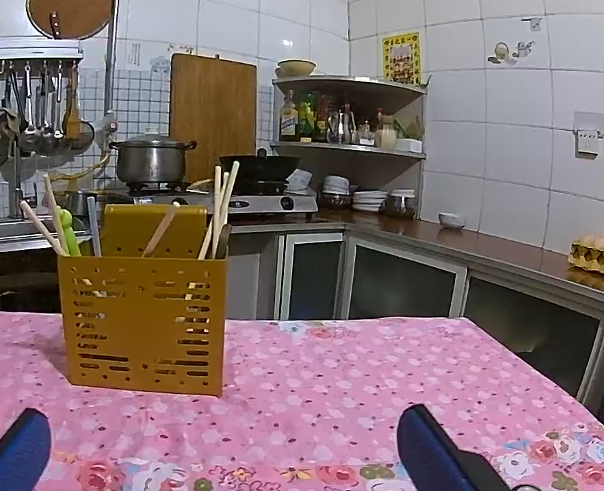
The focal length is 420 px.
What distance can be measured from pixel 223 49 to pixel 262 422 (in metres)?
1.823

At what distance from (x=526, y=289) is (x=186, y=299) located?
1030mm

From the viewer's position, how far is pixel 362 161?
7.263 ft

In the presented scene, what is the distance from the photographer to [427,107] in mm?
1919

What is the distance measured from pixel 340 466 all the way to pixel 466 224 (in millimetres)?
1719

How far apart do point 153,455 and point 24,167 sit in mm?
1450

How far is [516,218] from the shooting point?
1.626 m

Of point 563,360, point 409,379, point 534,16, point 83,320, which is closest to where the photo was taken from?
point 83,320

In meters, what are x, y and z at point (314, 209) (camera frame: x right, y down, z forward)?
(0.051, -0.136, 1.592)

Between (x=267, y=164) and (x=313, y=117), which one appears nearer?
(x=267, y=164)

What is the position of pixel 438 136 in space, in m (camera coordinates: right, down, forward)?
(0.659, -0.517, 1.894)

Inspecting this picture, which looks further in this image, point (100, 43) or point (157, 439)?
point (100, 43)

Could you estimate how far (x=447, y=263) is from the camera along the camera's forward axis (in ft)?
4.191

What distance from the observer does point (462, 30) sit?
1.705 m

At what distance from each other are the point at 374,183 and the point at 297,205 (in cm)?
77.4

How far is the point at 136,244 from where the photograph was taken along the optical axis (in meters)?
0.401

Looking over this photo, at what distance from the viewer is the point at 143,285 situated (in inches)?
13.31

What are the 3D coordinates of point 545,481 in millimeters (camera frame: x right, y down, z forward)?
(208, 178, 260)

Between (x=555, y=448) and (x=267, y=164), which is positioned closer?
(x=555, y=448)

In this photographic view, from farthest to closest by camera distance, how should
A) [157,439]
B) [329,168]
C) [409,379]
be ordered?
[329,168] → [409,379] → [157,439]

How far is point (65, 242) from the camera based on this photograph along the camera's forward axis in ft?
1.062

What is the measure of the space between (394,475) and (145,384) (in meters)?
0.235

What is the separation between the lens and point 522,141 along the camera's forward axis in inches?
61.70
